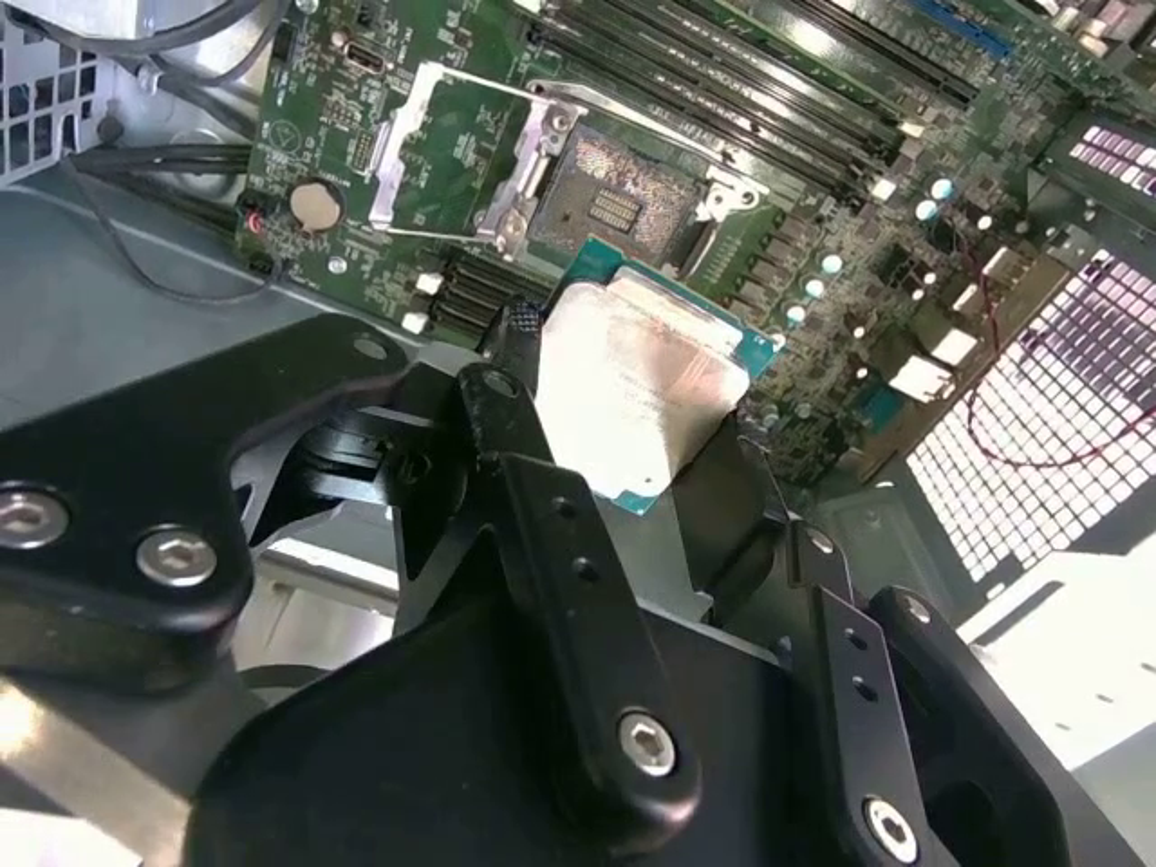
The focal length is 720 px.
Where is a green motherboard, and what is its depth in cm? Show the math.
Pixel: (820, 163)
Edges: (239, 242), (1043, 242)
Apparent span = 1043 − 239 = 804 px
Actual span ≈ 33.6 cm
Distance from the camera = focal length × actual span / apparent span = 720 × 33.6 / 804 = 30.1 cm
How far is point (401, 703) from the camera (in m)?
0.063
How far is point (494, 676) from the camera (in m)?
0.069
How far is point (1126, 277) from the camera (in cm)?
25.1
